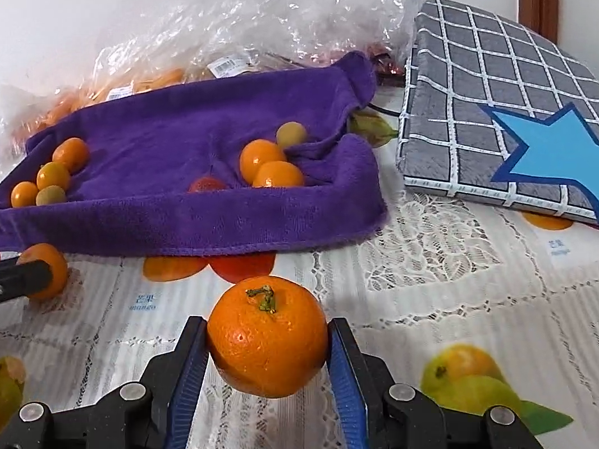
gripper aperture needed for the orange near column 268, row 338 (cm)? Just about 3.9 cm.
how far away is the purple towel from the camera in this shot
(Unit: cm) Close to 19.4 cm.
